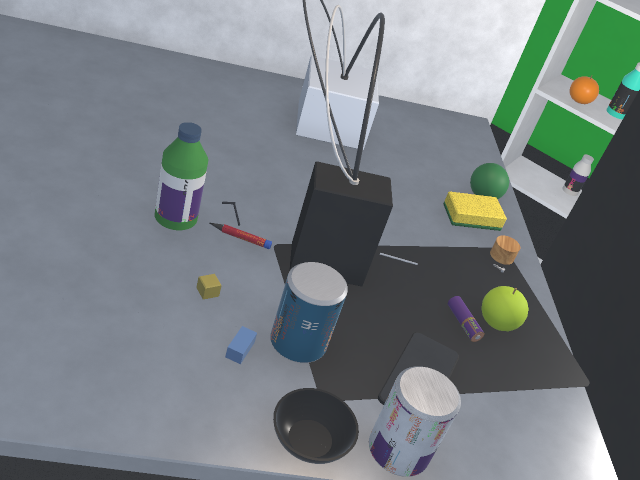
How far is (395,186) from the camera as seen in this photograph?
4.326 ft

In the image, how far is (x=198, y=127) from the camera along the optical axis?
40.51 inches

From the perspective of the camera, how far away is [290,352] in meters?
0.944

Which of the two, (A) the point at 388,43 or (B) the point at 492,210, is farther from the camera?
(A) the point at 388,43

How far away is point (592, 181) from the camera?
1712mm

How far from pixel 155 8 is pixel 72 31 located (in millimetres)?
166

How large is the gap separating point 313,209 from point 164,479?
1.100m

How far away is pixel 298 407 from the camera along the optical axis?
2.909ft

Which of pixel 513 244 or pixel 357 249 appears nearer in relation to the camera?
pixel 357 249

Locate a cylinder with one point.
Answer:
[505,250]

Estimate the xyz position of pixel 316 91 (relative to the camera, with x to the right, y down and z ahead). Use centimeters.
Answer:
(-0.6, -25.3, 130.9)

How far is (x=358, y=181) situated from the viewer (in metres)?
1.017

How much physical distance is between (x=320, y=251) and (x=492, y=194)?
40.5 cm

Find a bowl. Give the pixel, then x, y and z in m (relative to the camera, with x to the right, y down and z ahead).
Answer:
(315,425), at (-0.005, 0.214, 0.885)

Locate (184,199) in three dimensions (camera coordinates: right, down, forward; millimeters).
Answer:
(-187, -56, 1059)

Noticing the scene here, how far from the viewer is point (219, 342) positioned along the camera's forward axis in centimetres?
95.2

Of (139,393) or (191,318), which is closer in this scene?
(139,393)

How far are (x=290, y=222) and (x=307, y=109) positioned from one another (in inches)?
10.13

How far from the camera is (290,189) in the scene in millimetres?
1237
